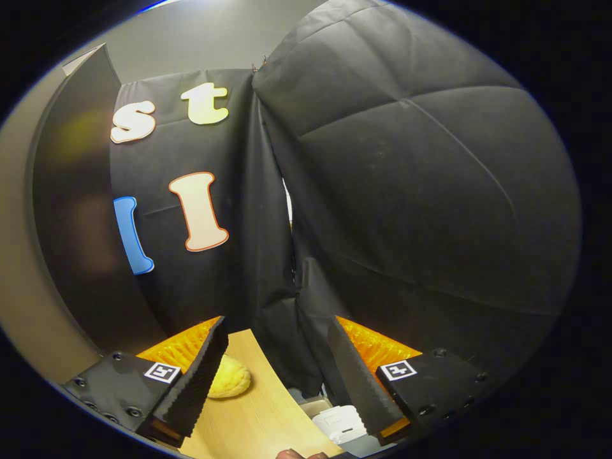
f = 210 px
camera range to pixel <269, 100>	60 centimeters
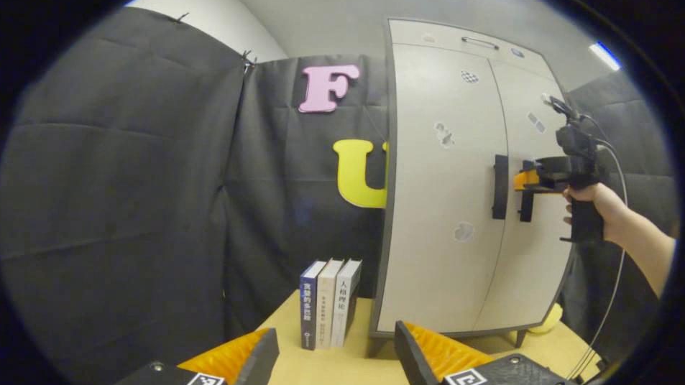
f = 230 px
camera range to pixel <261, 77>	109 centimeters
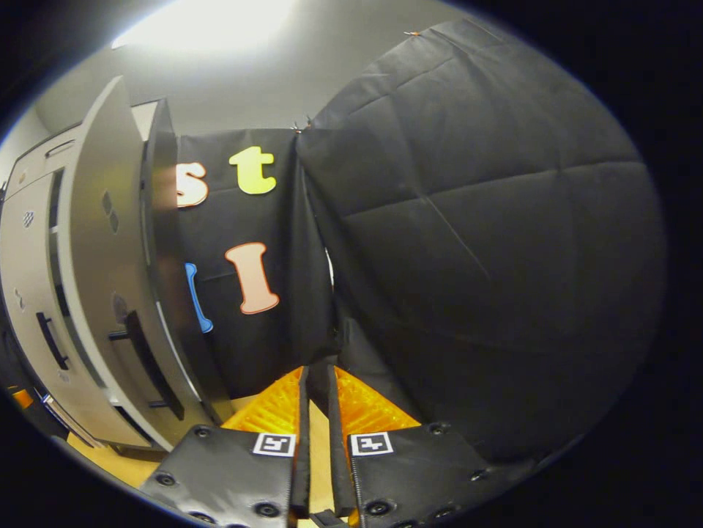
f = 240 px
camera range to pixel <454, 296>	49 centimeters
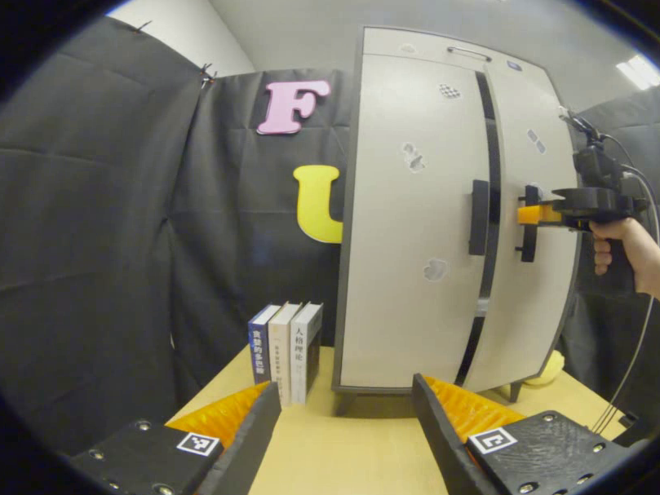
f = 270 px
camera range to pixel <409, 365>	49 centimeters
